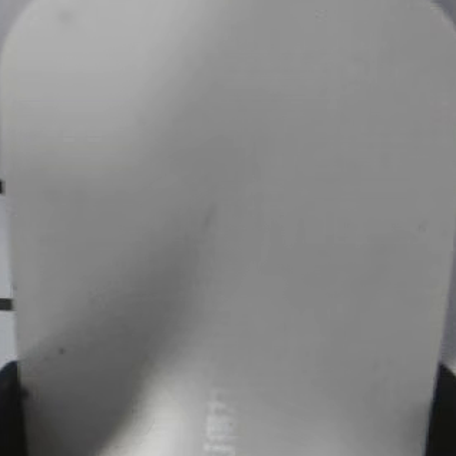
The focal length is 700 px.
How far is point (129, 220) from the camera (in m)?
0.10
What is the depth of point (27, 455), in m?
0.10
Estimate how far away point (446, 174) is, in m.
0.10
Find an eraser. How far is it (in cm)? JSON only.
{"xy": [233, 270], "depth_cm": 10.2}
